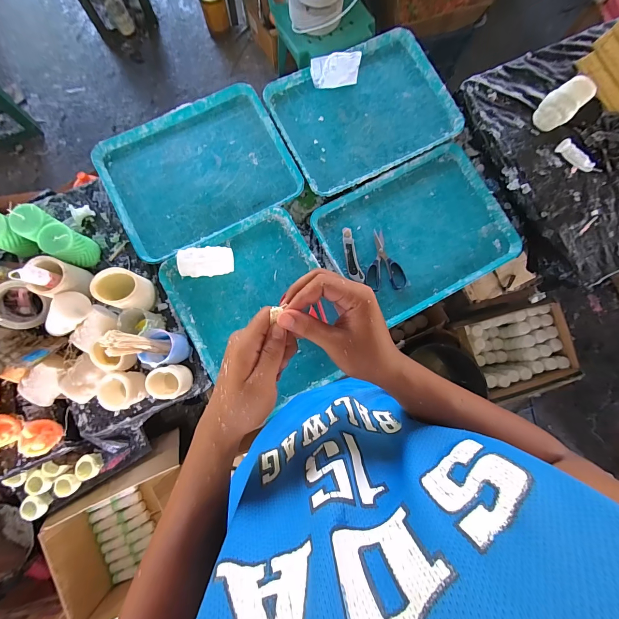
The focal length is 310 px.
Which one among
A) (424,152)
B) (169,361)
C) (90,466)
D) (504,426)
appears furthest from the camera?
(90,466)

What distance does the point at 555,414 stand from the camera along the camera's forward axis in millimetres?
1390

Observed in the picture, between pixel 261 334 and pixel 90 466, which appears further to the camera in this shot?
pixel 90 466

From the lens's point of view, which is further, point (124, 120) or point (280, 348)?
point (124, 120)

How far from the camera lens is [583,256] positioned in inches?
28.35

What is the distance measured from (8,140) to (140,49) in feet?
2.59

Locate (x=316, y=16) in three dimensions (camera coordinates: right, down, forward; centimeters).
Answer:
(2.6, -109.0, 114.1)

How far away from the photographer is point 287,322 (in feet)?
0.96

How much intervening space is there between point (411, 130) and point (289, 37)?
778mm

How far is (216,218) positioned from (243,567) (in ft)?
2.28

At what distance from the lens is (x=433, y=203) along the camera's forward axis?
78.4 centimetres

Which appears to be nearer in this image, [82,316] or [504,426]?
[504,426]

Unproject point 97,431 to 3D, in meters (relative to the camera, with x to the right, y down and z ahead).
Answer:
(-0.472, 0.272, 0.683)

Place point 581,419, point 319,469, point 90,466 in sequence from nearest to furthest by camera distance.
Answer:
point 319,469
point 90,466
point 581,419

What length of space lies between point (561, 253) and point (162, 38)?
81.33 inches

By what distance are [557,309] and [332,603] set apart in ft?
4.60

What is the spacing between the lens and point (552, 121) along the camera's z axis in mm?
734

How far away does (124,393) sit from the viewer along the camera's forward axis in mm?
634

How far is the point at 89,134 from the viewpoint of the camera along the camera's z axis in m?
1.50

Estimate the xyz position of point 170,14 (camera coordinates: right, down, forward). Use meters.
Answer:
(-0.733, -1.557, 1.620)

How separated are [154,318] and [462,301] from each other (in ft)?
3.89

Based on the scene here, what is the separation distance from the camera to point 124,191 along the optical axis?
2.489 ft

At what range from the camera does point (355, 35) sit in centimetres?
122.3
